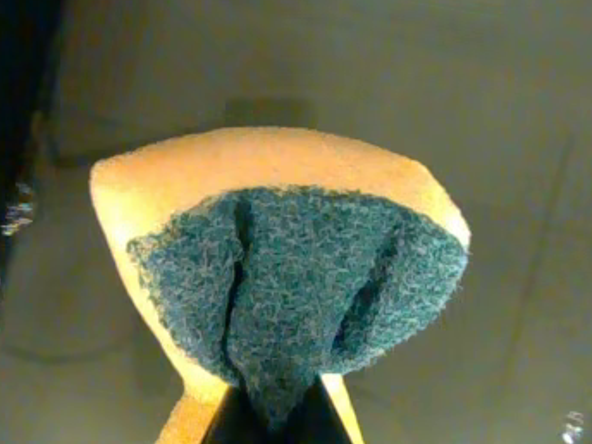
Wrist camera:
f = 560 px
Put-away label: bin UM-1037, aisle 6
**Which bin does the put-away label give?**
The label gives bin UM-1037.

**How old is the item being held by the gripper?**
The photo can't show how old the held item is.

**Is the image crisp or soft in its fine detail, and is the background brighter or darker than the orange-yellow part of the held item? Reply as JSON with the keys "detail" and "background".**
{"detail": "soft", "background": "darker"}

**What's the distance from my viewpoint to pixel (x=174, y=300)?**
3.3 inches.

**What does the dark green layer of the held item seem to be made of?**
It seems to be made of a rough, fibrous scouring material.

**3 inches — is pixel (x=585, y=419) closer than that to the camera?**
No.

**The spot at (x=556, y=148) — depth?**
5.4 inches.

